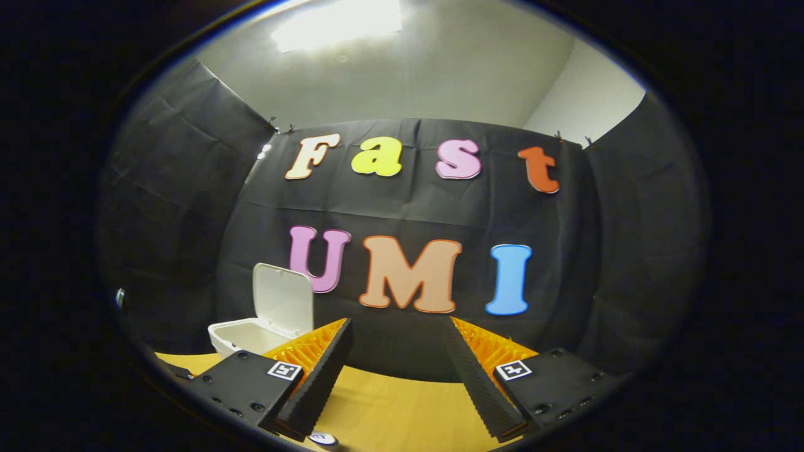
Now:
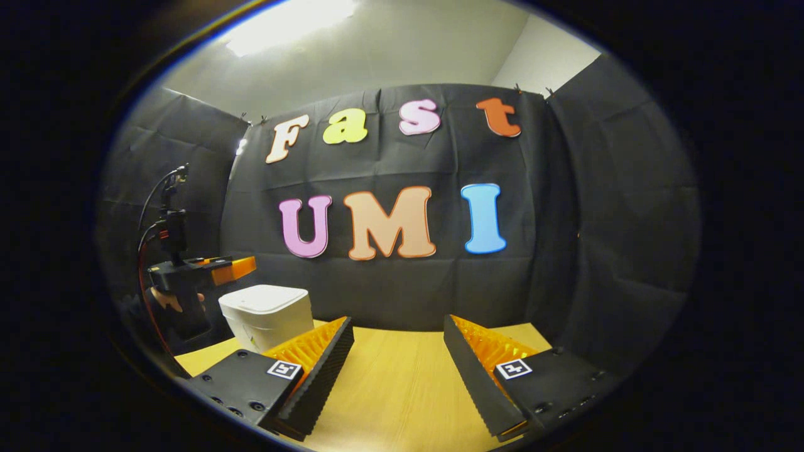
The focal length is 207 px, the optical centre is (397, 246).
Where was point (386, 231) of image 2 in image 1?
[405, 282]
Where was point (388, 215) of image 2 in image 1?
[410, 265]
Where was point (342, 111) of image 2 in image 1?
[376, 138]
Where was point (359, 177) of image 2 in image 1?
[385, 218]
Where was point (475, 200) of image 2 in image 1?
[504, 261]
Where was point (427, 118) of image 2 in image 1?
[467, 163]
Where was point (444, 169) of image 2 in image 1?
[478, 224]
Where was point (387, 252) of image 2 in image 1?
[402, 304]
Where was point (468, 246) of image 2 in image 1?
[489, 307]
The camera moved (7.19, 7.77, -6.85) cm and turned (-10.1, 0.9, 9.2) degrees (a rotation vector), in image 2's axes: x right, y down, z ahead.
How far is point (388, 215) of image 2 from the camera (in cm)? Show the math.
In image 1: (410, 265)
Lens distortion: small
Without the rotation = (410, 265) rotated by (10.1, -0.9, -9.2) degrees = (407, 227)
Disparity in x = 407 - 388 = 19 px
Pixels from centre = 407 - 397 = 10 px
Depth = (focal length × move right - pixels from centre × move ahead) / disparity = (207 × 7.19 - 10 × (-6.85)) / 19 = (1488.33 - (-68.5)) / 19 = 1556.83 / 19 = 81.9 cm
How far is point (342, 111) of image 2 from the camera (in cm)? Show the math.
In image 1: (376, 138)
Lens distortion: too large to triangulate
Depth by eye ≈ 88.4 cm
